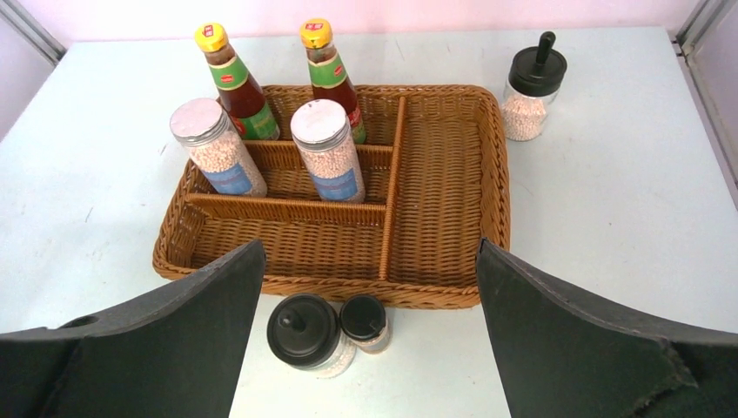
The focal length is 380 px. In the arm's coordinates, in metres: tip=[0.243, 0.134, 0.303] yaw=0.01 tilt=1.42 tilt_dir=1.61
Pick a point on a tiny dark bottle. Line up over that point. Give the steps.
Tiny dark bottle: pixel (364, 320)
Going straight down, the gripper lands at: (408, 360)
Offset right in the picture ≈ -0.032 m
Offset up in the picture ≈ 0.018 m
Picture right, in the arm's axes = (cos(yaw), sin(yaw)) = (cos(0.01), sin(0.01)) = (1.000, 0.010)
Picture up, in the arm's axes = (-sin(yaw), cos(yaw)) = (-0.010, 1.000)
Move = offset right · picture right + offset up · picture up = -0.032 · (1.000, 0.010) + 0.018 · (-0.010, 1.000) = (-0.032, 0.018) m
New position = tip + move = (0.243, 0.134) + (-0.032, 0.018) = (0.211, 0.152) m
Distance to move = √((-0.032)² + 0.018²) = 0.037 m
Already lined up (within 0.02 m)? 0.037 ≥ 0.02, so no
